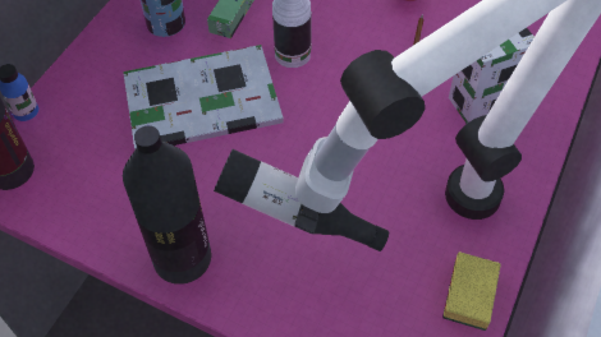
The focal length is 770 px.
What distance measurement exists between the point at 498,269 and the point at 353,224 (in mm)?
247

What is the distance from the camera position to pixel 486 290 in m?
1.092

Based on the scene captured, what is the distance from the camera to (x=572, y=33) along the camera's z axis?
2.965ft

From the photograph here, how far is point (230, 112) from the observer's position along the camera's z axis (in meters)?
1.287

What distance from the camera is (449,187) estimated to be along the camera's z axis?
1182mm

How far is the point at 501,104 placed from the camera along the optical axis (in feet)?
3.340

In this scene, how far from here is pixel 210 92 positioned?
1.312 m

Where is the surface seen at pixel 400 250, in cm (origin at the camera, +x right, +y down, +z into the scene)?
(14.9, 12.2, 116.0)

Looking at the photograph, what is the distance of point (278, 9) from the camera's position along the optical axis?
1.259 meters

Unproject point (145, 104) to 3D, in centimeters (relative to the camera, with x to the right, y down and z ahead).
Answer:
(-26.5, -11.0, 130.0)

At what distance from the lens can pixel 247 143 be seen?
4.168 feet

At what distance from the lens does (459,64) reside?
0.802m

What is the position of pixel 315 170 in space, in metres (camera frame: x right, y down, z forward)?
(0.017, 0.002, 0.917)
